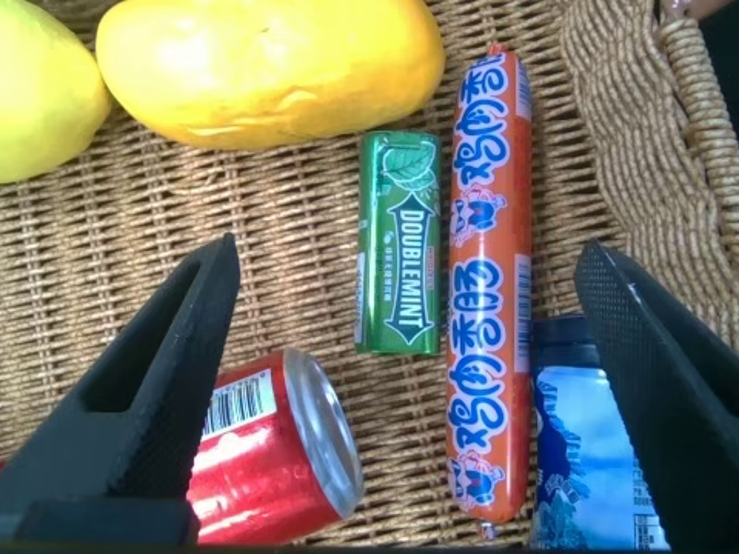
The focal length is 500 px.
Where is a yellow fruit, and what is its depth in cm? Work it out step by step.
Position in the image: (240, 74)
Edges: (103, 73), (441, 73)
Size in pixels = 441 − 103 = 338 px
Real size ≈ 11.7 cm
Distance = focal length × real size / size in pixels = 500 × 11.7 / 338 = 17.3 cm
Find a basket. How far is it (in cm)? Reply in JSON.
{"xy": [59, 246], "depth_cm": 20.8}
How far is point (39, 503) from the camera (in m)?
0.07
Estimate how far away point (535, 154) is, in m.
0.21
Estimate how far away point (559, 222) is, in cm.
20.5
